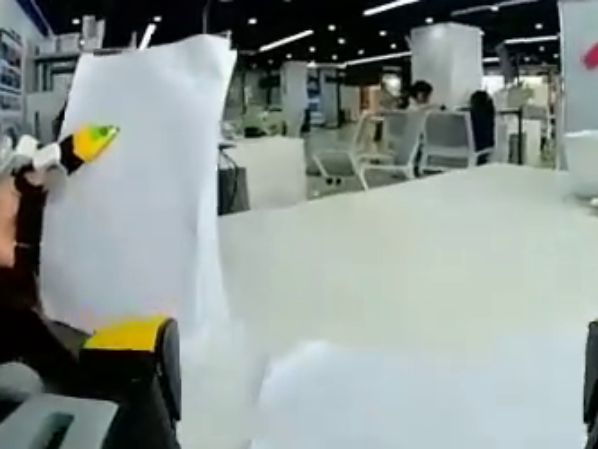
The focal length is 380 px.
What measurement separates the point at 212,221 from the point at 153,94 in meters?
0.143

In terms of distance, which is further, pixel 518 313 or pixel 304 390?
pixel 518 313

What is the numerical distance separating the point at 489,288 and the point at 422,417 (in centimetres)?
21.4

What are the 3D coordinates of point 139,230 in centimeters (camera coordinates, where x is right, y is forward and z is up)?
(-14.1, 31.2, -1.0)

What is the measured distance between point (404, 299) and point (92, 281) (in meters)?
0.319

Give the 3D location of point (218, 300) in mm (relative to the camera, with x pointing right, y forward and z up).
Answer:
(-70, 313, -65)

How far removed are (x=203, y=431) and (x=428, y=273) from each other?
1.059 ft

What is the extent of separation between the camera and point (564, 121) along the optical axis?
1.045 meters

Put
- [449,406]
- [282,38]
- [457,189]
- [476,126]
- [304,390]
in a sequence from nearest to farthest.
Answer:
[449,406]
[304,390]
[457,189]
[476,126]
[282,38]

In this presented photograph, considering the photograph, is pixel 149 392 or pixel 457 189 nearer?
pixel 149 392

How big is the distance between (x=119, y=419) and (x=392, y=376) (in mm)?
252

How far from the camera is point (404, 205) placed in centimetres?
74.3

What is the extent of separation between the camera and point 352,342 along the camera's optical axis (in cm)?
33.2

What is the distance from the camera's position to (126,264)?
0.311 meters

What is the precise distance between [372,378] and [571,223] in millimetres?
491

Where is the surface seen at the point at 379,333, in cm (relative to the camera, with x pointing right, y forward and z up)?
(7.1, 34.1, -10.4)

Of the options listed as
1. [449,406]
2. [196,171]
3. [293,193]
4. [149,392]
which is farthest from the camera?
[293,193]

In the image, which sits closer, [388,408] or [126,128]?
[388,408]

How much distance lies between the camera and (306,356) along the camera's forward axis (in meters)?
0.317

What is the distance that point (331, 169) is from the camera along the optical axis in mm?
3165

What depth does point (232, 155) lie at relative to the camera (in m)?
2.147

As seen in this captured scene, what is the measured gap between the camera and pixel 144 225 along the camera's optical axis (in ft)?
1.020

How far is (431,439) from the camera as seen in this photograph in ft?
0.687
